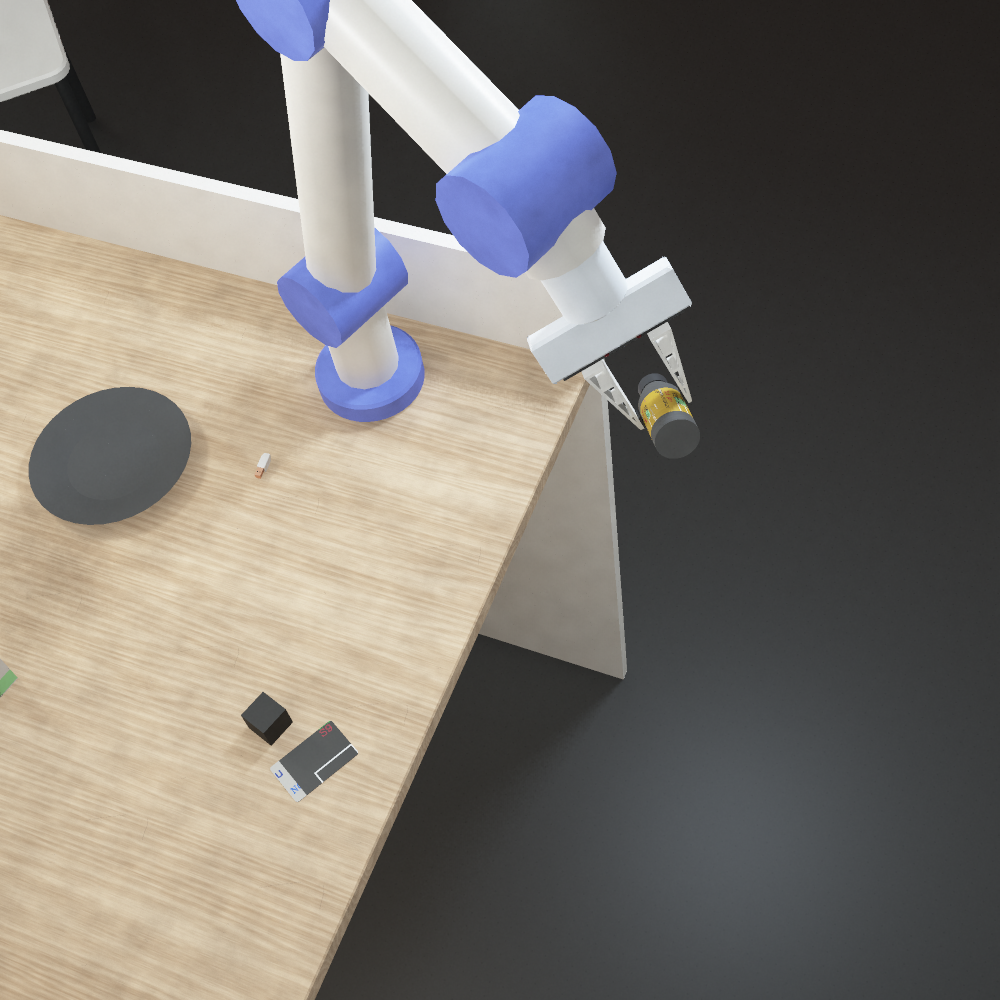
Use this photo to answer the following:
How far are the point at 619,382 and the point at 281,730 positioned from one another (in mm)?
1552

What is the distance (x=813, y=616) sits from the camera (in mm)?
2659

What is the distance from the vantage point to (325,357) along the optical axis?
185.0 cm

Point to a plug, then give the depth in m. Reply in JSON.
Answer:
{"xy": [263, 465], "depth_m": 1.800}

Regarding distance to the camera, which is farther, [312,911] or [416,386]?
[416,386]

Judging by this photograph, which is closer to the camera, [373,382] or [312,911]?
[312,911]

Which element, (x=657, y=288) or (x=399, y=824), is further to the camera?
(x=399, y=824)

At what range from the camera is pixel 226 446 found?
6.019 feet

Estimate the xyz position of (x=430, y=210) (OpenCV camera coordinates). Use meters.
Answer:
(-0.160, -0.666, 3.307)

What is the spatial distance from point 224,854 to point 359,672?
0.816ft

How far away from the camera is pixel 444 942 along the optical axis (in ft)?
7.91

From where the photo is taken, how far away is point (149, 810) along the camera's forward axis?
1.58 m

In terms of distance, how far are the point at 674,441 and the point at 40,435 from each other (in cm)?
91.2

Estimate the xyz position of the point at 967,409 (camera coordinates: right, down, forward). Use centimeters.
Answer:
(93.2, -18.0, 286.4)

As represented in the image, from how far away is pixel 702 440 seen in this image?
289.1cm

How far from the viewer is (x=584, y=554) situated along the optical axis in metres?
2.28

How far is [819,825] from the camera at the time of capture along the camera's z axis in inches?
96.43

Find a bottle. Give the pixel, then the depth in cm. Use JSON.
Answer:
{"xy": [667, 417], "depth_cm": 133.5}

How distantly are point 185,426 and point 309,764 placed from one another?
0.50 m
